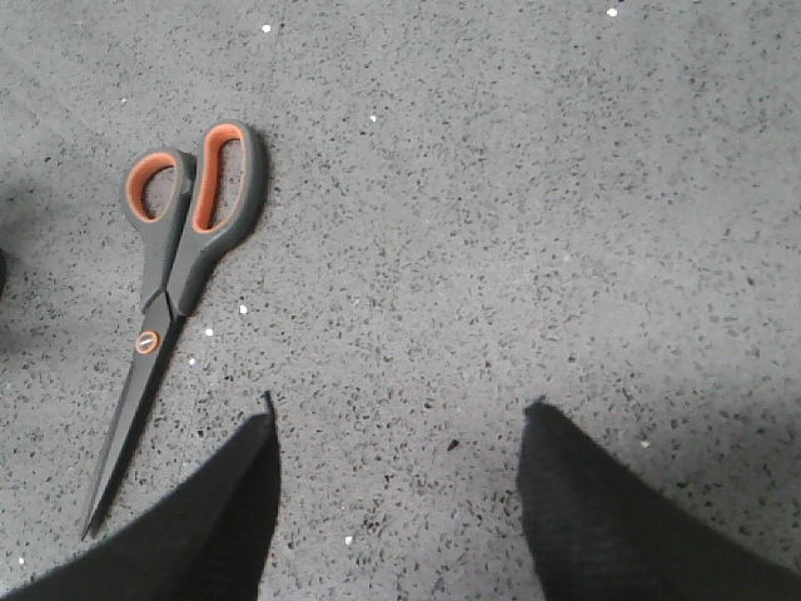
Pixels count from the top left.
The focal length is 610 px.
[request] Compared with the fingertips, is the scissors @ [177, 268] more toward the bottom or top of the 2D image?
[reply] top
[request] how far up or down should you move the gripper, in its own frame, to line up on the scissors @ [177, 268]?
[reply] 2.0 centimeters down
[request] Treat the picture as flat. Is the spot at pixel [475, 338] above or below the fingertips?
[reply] above
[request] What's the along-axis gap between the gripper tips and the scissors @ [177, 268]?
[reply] roughly 17.1 centimeters
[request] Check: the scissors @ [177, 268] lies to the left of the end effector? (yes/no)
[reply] yes
